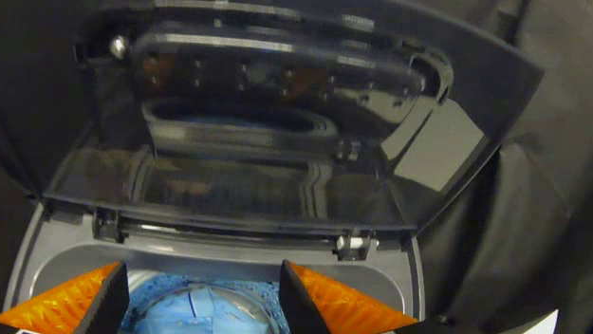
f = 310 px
1. 60 cm — is the washer at 214,240 closer than that to the camera?
[A] No
[B] Yes
B
2. Say the depth of the lid at 243,108.
[A] 15 cm
[B] 10 cm
A
3. How far is the surface at 8,217 from where the picture was taken?
[A] 21 cm
[B] 41 cm
A
4. Work out how far the surface at 278,234 is from the washer at 214,240.
[A] 2 cm
[B] 3 cm
[C] 6 cm
[D] 1 cm
C
5. Tell me whether the surface at 9,52 is closer to the camera than the surface at 278,234.
[A] No
[B] Yes
B
6. Using depth, how far is the lid at 243,108 from the surface at 8,217?
[A] 58 cm
[B] 41 cm
[C] 20 cm
[D] 28 cm
D
